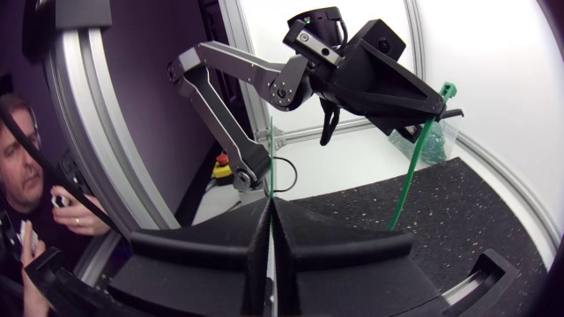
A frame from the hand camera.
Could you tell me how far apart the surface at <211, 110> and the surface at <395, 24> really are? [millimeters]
Looks like 801 millimeters.
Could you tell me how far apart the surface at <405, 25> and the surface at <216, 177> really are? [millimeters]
Looks like 973 millimeters.
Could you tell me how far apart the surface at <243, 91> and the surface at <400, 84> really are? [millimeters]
Looks like 644 millimeters.
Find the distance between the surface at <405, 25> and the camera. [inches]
Its depth is about 23.4 inches.
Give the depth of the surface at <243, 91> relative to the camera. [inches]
Roughly 27.4 inches from the viewpoint.
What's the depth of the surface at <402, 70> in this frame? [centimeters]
Somewhere near 9.8 centimeters.
